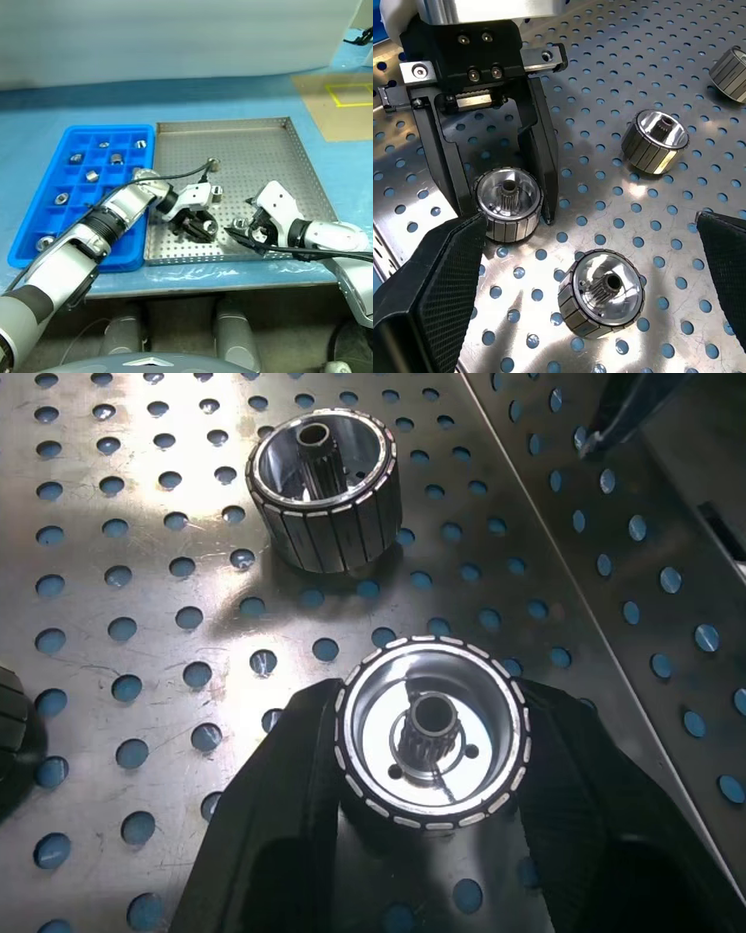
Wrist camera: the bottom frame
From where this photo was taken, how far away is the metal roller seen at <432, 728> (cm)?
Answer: I'd say 9.2 cm.
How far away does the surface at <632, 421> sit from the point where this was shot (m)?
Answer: Maybe 0.075 m.
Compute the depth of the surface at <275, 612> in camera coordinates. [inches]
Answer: I'd estimate 4.6 in.
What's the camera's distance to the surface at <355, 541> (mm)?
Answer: 114 mm.
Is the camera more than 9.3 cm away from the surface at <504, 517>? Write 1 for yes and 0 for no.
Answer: 1
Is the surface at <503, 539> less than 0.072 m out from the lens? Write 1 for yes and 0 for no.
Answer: 0
